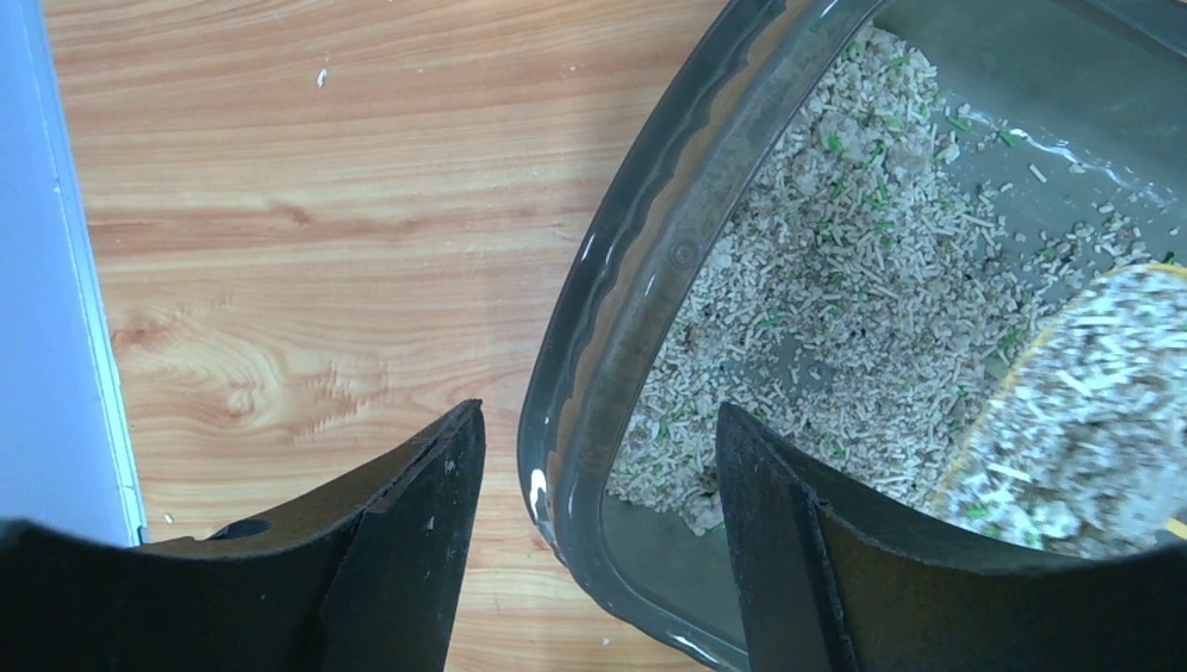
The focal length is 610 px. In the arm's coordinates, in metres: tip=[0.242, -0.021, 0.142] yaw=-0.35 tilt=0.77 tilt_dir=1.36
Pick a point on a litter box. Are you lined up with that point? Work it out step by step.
Litter box: at (1065, 69)
Spot straight below the gripper: (606, 398)
Gap right in the picture ~ 0.144 m
Gap up in the picture ~ 0.104 m
Picture right, in the arm's axes = (cos(yaw), sin(yaw)) = (cos(-0.35), sin(-0.35)) = (0.939, -0.343)
Picture up, in the arm's axes = (-sin(yaw), cos(yaw)) = (0.343, 0.939)
Move = gap right * picture right + gap up * picture up = 0.144 * (0.939, -0.343) + 0.104 * (0.343, 0.939) = (0.171, 0.048) m
Goal = tip + move = (0.242, -0.021) + (0.171, 0.048) = (0.413, 0.027) m
Distance to move = sqrt(0.171**2 + 0.048**2) = 0.178 m
Lined up (within 0.02 m)? 0.178 >= 0.02, so no
